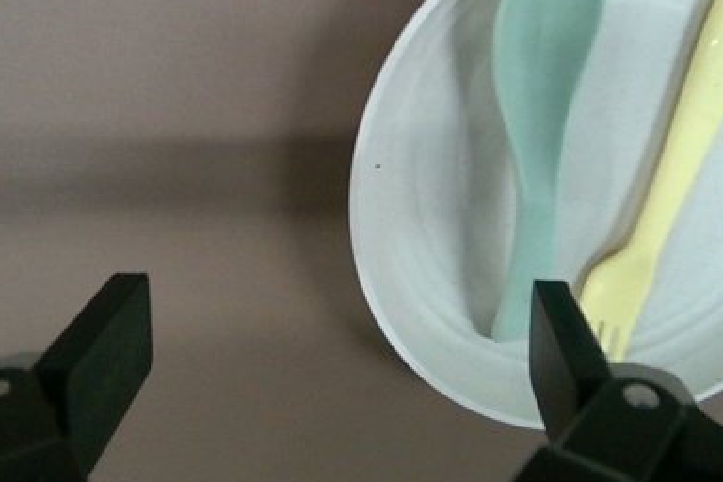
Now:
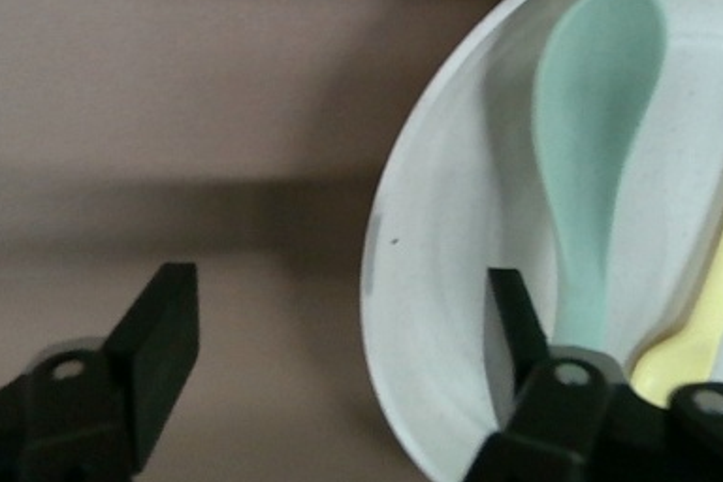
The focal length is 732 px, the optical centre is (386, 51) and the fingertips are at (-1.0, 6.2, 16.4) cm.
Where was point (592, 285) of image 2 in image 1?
[547, 210]
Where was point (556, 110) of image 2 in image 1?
[512, 55]
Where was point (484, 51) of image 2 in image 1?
[450, 5]
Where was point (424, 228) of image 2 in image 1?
[403, 158]
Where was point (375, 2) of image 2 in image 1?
out of view
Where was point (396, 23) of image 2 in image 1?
out of view
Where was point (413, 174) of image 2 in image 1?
[390, 114]
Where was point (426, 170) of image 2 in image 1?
[402, 110]
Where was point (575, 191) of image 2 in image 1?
[530, 125]
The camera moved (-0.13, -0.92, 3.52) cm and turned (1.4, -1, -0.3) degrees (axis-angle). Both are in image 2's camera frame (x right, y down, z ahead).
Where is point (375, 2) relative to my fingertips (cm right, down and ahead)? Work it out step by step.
Same point in image 1: out of view, so can't triangulate
Depth by eye ≈ 19.4 cm
Right of the camera = (x − centre x) × depth ÷ focal length = (375 − 386) × 19.4 ÷ 732 = -0.3 cm
Down from the camera = (y − centre y) × depth ÷ focal length = (2 − 51) × 19.4 ÷ 732 = -1.3 cm
Offset = (right, down, depth) − fingertips = (-0.3, -1.3, 19.4) − (-1.0, 6.2, 16.4) = (0.7, -7.5, 3.0) cm
Between the fingers? no
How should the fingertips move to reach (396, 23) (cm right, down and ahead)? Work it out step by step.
Same point in image 1: out of view, so can't triangulate
Depth by eye ≈ 19.6 cm
Right of the camera = (x − centre x) × depth ÷ focal length = (396 − 386) × 19.6 ÷ 732 = 0.3 cm
Down from the camera = (y − centre y) × depth ÷ focal length = (23 − 51) × 19.6 ÷ 732 = -0.7 cm
Offset = (right, down, depth) − fingertips = (0.3, -0.7, 19.6) − (-1.0, 6.2, 16.4) = (1.3, -6.9, 3.2) cm
Between the fingers? no
